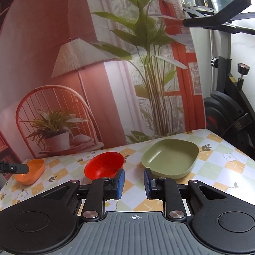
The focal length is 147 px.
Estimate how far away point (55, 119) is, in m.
0.61
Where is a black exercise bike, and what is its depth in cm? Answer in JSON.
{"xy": [229, 110], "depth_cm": 55.7}
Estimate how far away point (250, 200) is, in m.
0.22
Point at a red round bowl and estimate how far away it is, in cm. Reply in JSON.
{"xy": [104, 164], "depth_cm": 43.7}
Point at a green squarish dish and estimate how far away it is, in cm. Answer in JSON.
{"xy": [170, 158], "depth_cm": 41.9}
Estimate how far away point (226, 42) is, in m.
0.43
